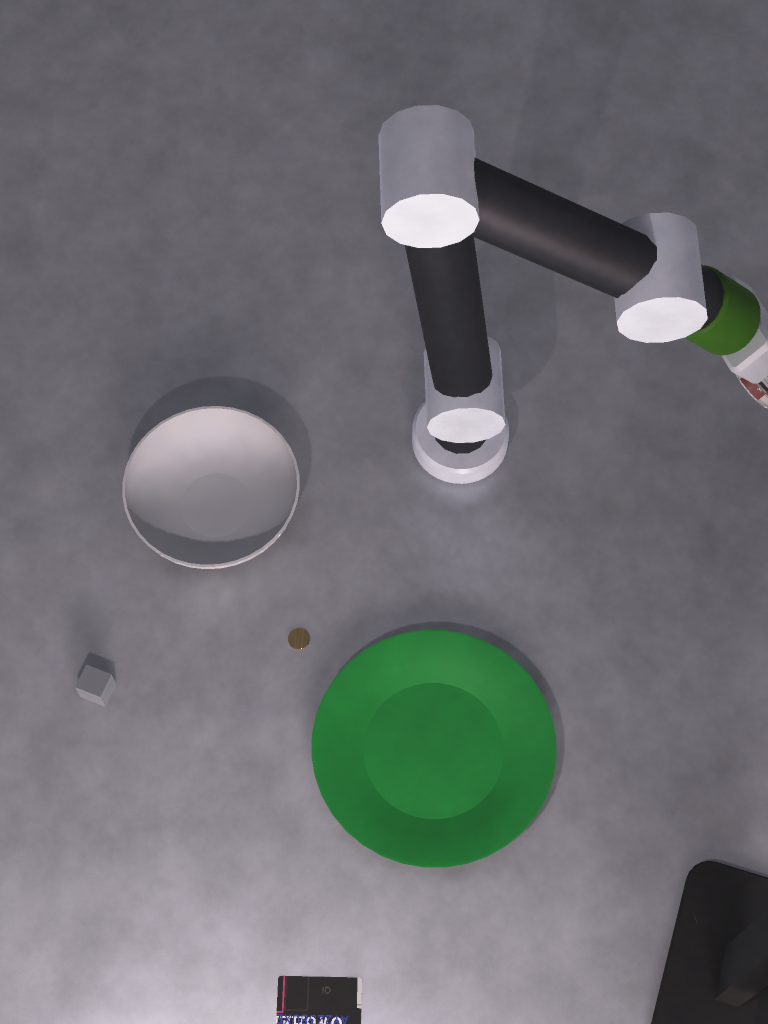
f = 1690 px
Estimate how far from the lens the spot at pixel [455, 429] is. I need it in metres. That's 1.84 m.
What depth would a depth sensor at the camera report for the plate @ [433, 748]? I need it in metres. 1.82 m from the camera.
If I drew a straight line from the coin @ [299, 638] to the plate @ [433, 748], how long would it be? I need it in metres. approx 0.19 m
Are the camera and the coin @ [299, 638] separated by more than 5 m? no
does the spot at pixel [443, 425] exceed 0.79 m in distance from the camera yes
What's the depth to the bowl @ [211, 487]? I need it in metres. 1.95 m, roughly.
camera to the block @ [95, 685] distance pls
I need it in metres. The block @ [95, 685] sits about 1.82 m away.
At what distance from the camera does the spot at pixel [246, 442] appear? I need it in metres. It's roughly 1.95 m from the lens.
